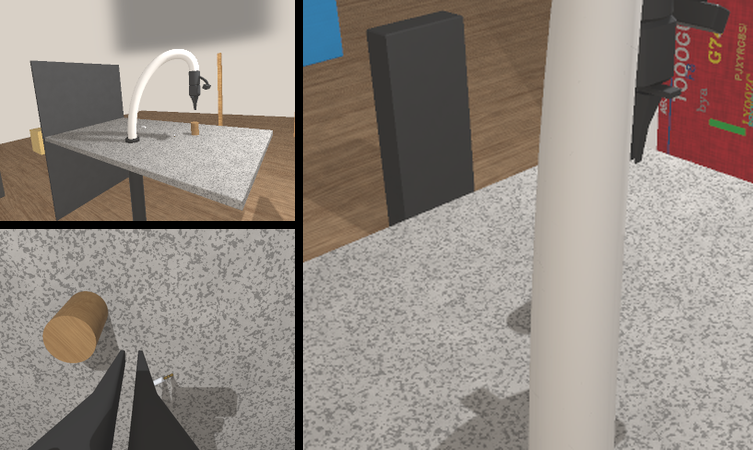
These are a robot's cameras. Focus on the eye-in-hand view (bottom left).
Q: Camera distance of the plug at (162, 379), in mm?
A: 338 mm
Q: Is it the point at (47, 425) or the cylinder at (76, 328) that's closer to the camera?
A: The cylinder at (76, 328)
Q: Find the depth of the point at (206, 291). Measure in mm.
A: 292 mm
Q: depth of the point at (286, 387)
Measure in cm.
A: 35.1 cm
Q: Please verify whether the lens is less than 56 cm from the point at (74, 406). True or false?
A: True
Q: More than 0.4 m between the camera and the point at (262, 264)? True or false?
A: False
